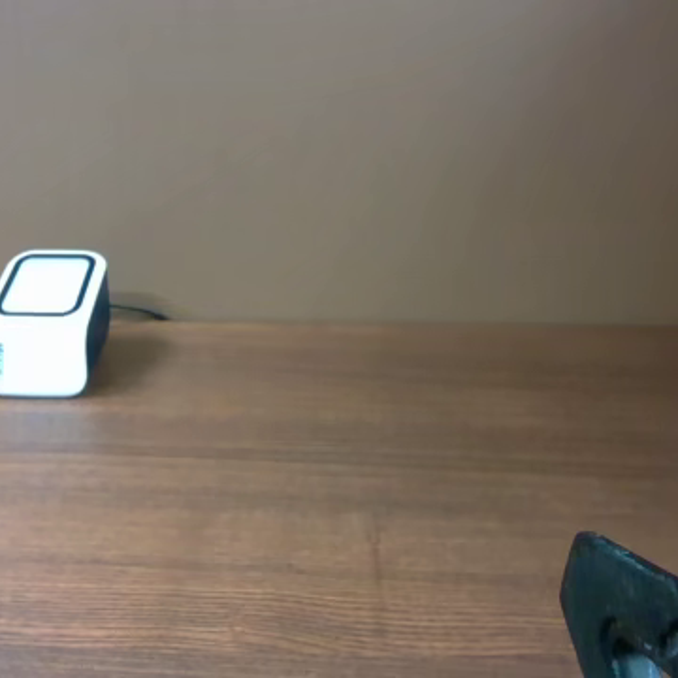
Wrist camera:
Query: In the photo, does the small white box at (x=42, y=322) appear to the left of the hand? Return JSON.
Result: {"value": true}
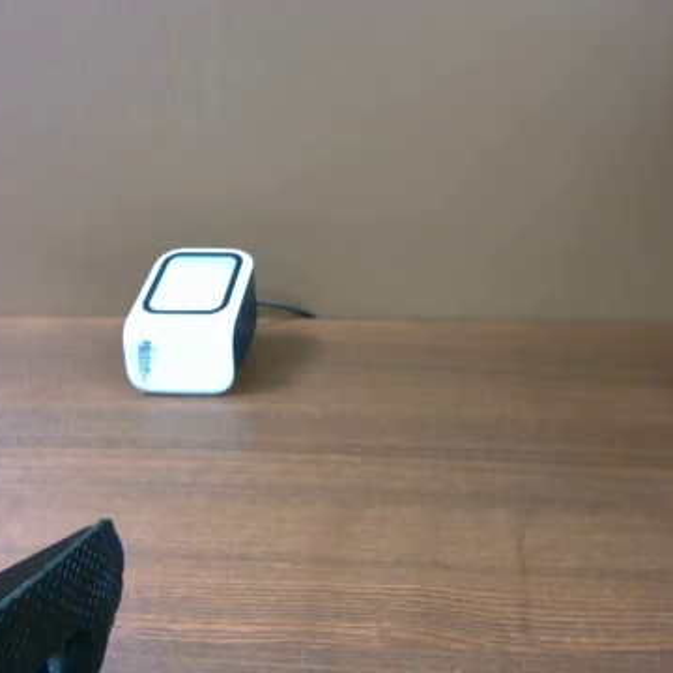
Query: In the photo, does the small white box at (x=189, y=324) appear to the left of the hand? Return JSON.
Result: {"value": true}
